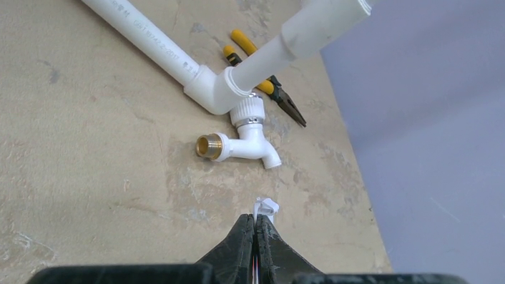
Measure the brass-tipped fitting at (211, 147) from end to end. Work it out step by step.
Real span ≈ 2.5 cm
Edge pixels: (196, 147), (222, 147)
Apparent span = 222 − 196 = 26 px
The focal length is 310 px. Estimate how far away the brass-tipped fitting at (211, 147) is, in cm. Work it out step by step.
Depth = focal length × real span / apparent span = 310 × 2.5 / 26 = 29.8 cm
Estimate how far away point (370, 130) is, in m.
0.611
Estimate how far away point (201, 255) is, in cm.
25.5
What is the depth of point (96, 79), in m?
0.244
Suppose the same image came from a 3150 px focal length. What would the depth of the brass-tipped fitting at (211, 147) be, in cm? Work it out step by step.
Depth = focal length × real span / apparent span = 3150 × 2.5 / 26 = 302.9 cm
